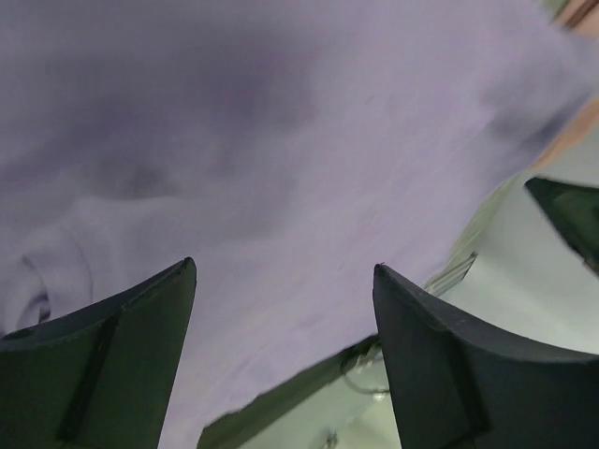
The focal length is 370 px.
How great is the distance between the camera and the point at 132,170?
17.9 cm

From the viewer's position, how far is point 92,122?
0.155 metres

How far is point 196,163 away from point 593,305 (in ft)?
2.429

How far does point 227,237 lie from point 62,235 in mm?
100

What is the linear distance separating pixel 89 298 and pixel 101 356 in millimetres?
147

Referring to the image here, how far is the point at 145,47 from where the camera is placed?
0.497 ft

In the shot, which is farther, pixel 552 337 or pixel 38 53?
pixel 552 337

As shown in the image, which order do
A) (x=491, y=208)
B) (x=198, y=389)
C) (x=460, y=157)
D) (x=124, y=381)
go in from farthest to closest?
(x=491, y=208)
(x=460, y=157)
(x=198, y=389)
(x=124, y=381)

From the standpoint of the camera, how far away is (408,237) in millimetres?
466

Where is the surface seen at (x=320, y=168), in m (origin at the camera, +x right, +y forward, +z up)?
(0.017, 0.273, 0.043)

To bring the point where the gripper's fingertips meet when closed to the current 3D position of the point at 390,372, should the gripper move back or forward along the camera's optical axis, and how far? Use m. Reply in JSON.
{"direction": "back", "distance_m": 0.027}

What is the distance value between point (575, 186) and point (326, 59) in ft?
0.813

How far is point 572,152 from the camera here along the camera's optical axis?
23.60 inches

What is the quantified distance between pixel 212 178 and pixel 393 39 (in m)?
0.153

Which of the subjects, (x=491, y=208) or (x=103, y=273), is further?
(x=491, y=208)

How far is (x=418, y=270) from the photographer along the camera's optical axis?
57.9cm

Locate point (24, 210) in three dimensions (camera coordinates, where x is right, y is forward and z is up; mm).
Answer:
(-119, 157, 7)

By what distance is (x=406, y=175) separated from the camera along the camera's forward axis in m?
0.368

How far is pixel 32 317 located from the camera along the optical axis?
18.9cm

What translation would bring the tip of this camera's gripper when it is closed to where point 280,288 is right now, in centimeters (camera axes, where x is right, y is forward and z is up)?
(-1.0, 18.5, -3.8)

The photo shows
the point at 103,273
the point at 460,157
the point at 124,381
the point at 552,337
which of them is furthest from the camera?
the point at 552,337

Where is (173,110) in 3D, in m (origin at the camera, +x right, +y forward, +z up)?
(-0.060, 0.175, 0.056)

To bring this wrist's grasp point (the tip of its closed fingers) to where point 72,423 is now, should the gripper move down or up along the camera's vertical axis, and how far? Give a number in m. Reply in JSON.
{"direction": "down", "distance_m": 0.021}

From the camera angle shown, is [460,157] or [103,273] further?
[460,157]

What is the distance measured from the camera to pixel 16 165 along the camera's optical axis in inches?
5.74

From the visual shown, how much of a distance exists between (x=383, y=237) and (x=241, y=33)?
0.292 meters

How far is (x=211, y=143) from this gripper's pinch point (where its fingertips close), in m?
0.090
